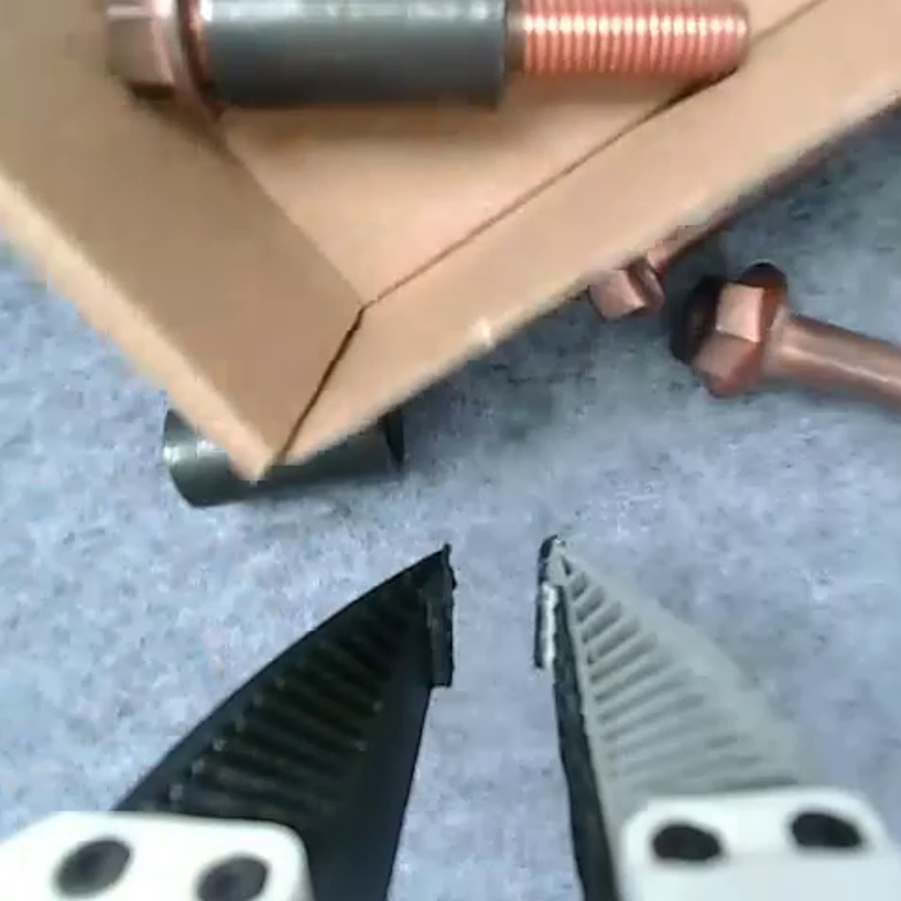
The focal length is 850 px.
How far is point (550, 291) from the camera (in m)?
0.080
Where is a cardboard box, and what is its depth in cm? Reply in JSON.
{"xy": [295, 271], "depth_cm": 11.5}
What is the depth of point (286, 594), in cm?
15.9
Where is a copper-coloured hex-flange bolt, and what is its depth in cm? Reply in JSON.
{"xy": [220, 51], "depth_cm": 9.7}
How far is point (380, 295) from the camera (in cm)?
12.9
